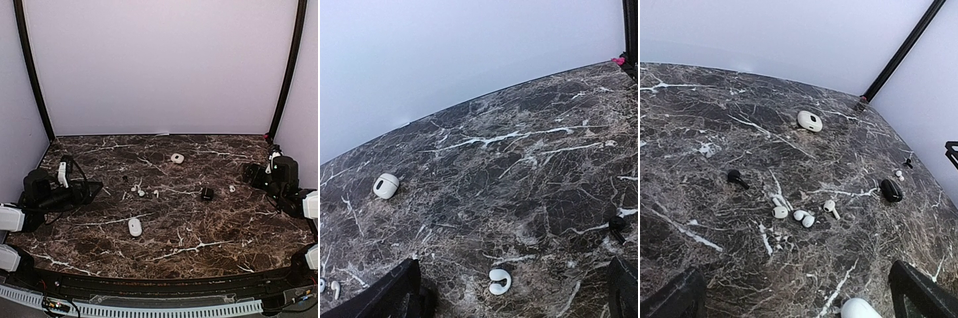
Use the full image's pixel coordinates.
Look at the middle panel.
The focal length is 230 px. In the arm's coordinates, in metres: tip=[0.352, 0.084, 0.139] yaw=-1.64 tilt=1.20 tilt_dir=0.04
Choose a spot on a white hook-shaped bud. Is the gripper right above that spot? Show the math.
White hook-shaped bud: pixel (500, 281)
Where the gripper would land: (552, 301)
Offset right in the image ≈ -0.053 m
Offset up in the image ≈ 0.025 m
Image right, in the arm's axes = (cos(yaw), sin(yaw)) = (cos(-1.64), sin(-1.64)) = (-0.069, -0.998)
Image up, in the arm's axes = (-sin(yaw), cos(yaw)) = (0.998, -0.069)
Move = offset right × image right + offset up × image up = -0.053 × (-0.069, -0.998) + 0.025 × (0.998, -0.069) = (0.029, 0.051) m
Target = tip + move = (0.352, 0.084) + (0.029, 0.051) = (0.381, 0.135) m
Distance to move = √(0.029² + 0.051²) = 0.059 m
Lined up (within 0.02 m)? 0.059 ≥ 0.02, so no
